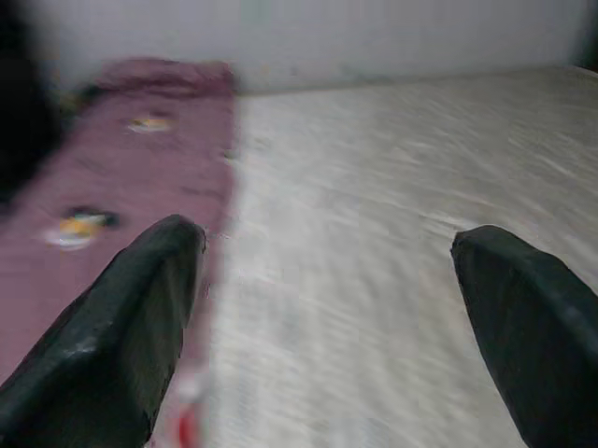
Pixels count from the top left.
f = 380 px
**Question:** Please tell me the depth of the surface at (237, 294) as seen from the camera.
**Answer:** 58.1 cm

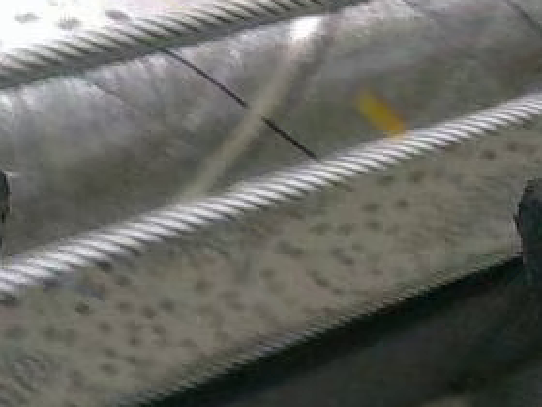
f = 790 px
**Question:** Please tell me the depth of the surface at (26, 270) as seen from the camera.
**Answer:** 27.9 cm

